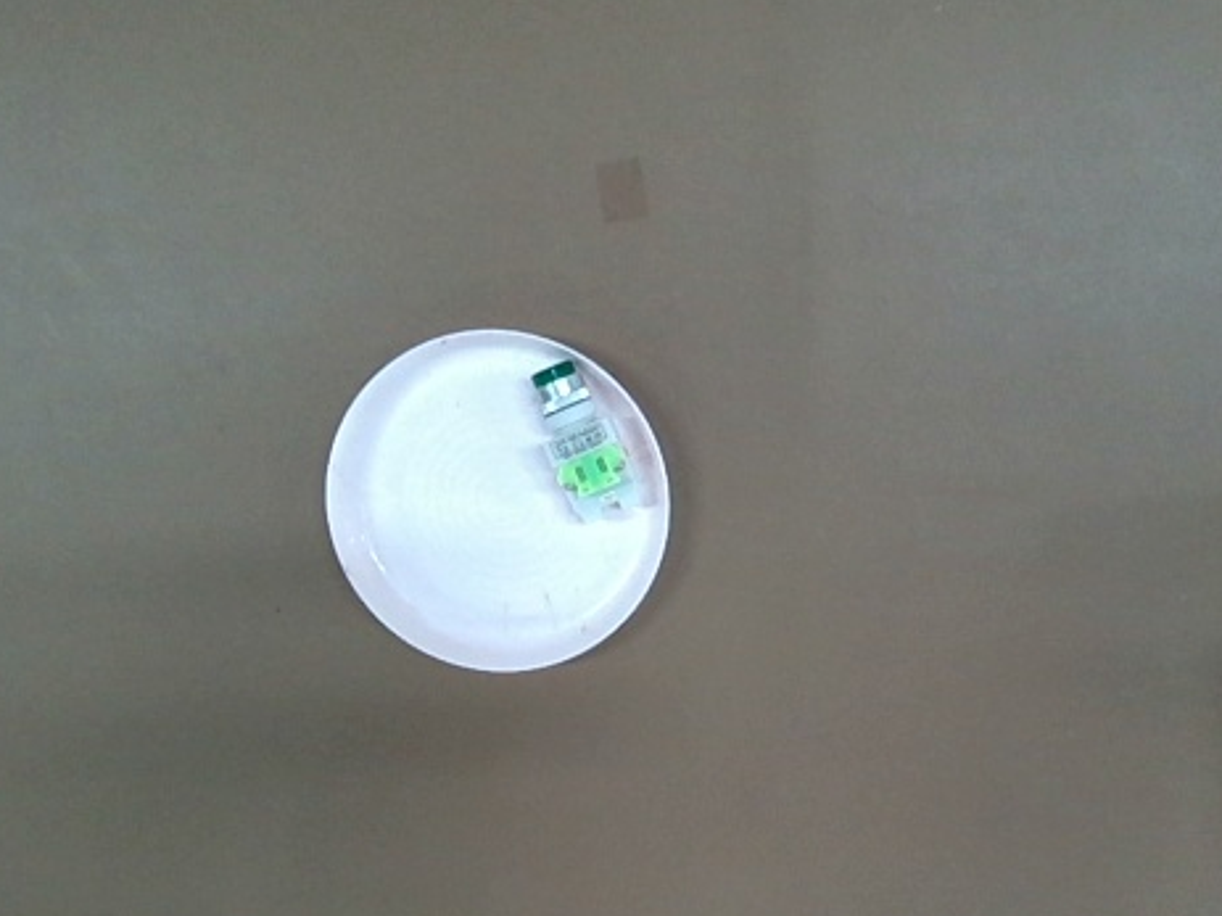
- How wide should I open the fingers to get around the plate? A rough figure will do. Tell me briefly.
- From the image, the width of the plate is estimated at 7in.
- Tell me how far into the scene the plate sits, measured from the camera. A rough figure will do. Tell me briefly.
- From the lens, the plate is about 22in away.
